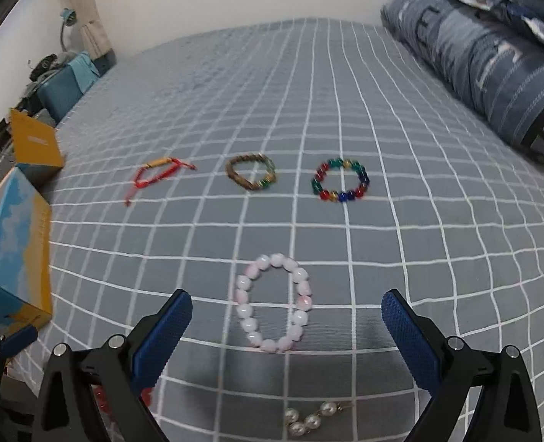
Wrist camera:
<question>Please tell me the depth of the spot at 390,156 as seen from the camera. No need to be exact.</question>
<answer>10 in</answer>
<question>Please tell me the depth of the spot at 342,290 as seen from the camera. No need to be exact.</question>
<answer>7 in</answer>
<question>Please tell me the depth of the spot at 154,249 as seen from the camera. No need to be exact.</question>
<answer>9 in</answer>
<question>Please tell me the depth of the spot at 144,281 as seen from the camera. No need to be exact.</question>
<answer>8 in</answer>
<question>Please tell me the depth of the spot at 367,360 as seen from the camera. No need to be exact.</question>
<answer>6 in</answer>
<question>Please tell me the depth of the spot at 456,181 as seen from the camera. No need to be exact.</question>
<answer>9 in</answer>
